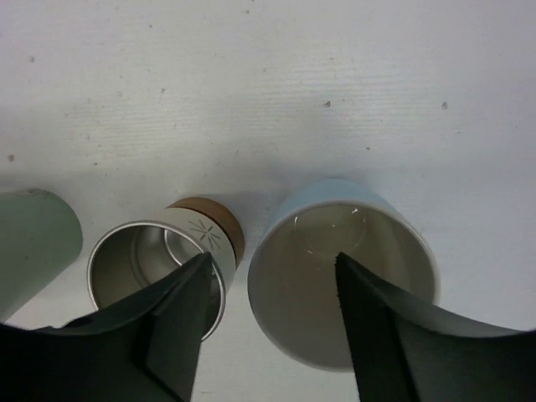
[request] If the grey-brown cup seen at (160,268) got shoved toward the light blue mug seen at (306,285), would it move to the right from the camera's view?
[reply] yes
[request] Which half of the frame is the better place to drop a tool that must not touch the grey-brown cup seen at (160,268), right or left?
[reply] right
